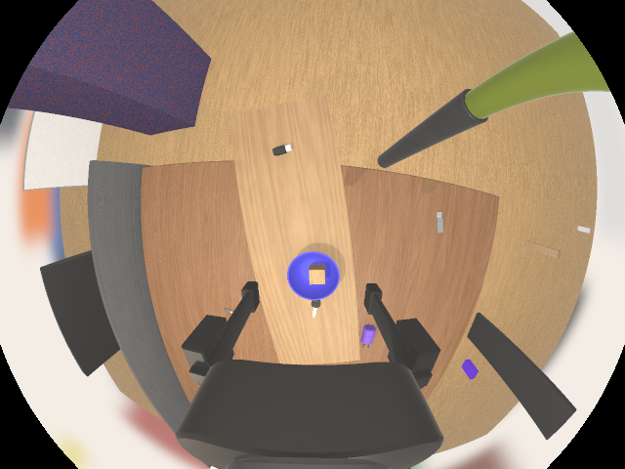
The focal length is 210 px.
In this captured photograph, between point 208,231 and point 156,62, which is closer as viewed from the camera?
point 208,231

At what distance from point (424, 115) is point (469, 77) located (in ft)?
2.317

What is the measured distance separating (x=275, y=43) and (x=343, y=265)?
5.487ft

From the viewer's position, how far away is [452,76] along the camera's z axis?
3.273 ft

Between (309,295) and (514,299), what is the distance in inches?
88.25

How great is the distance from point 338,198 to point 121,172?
0.550 m

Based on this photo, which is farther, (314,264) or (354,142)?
(354,142)

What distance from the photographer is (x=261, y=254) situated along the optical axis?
423 mm

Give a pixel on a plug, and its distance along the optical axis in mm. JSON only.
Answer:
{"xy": [281, 149], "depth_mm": 370}

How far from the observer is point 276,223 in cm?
40.9

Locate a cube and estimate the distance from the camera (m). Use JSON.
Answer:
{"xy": [316, 274], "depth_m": 0.384}

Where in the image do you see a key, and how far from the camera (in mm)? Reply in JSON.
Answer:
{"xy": [315, 306], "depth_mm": 431}

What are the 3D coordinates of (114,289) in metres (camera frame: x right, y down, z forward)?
(-0.521, 0.145, 0.350)

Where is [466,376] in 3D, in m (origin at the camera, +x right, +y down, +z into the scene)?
(1.729, 1.598, 1.458)

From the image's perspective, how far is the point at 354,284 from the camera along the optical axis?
0.420 m

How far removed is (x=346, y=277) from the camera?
0.418 metres

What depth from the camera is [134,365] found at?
1.201ft

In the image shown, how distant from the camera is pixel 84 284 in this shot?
1.876 ft

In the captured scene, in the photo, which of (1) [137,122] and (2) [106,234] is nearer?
(2) [106,234]

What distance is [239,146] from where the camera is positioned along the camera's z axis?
0.386m
